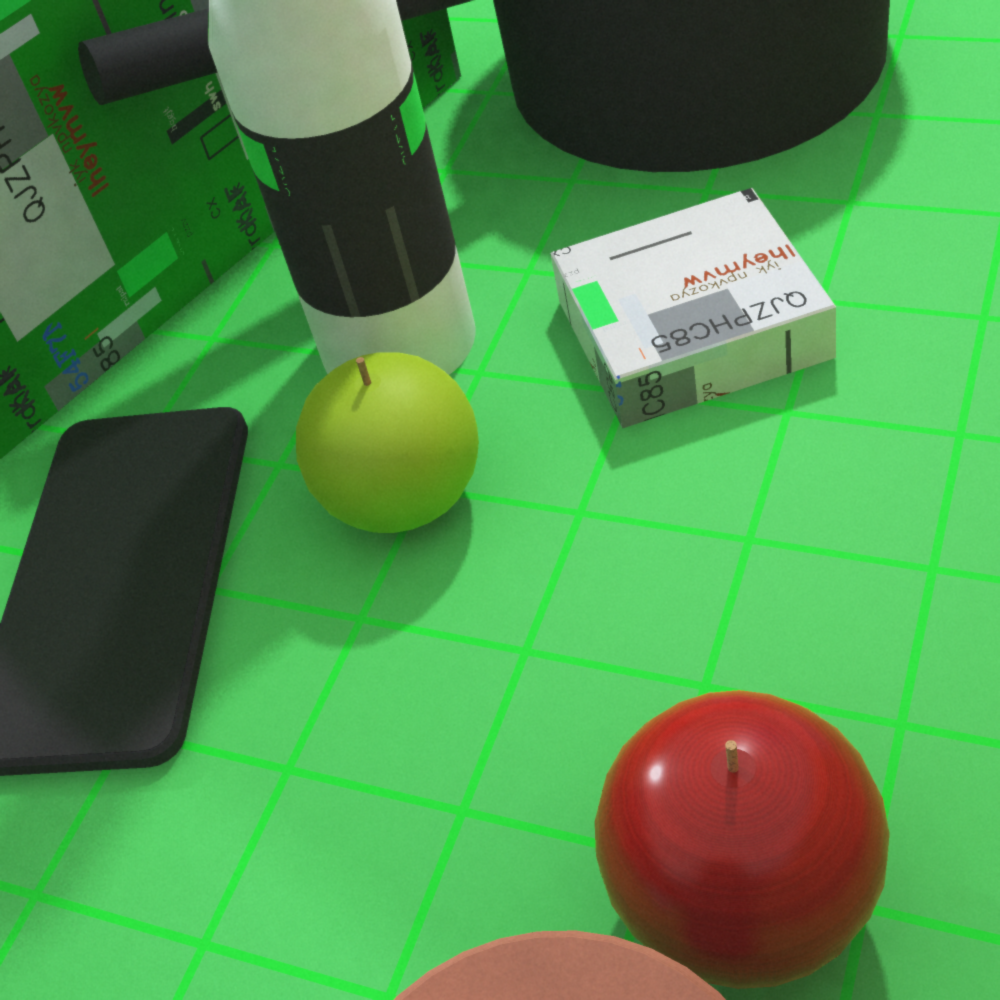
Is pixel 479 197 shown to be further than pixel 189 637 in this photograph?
Yes

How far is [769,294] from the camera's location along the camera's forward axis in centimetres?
50.1

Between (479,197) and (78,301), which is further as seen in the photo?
(479,197)

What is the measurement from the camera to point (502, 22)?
0.604m

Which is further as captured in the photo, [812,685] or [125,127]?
[125,127]

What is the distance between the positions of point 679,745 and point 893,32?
1.339 feet

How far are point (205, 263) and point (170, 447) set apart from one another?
0.327ft

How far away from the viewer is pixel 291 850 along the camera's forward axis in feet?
1.380

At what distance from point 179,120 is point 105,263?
0.061 meters

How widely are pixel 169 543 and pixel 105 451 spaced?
0.057 metres

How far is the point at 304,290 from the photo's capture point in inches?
20.13

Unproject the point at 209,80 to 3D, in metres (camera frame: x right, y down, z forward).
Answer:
(-0.111, -0.160, 0.555)

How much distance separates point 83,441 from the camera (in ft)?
1.763

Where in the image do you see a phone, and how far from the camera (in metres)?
(117, 592), 0.486 metres

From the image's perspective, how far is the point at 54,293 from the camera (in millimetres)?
539

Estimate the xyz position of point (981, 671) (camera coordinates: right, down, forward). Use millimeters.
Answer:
(139, 50, 421)

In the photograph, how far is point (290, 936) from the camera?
40.3cm

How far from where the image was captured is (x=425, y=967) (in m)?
0.391
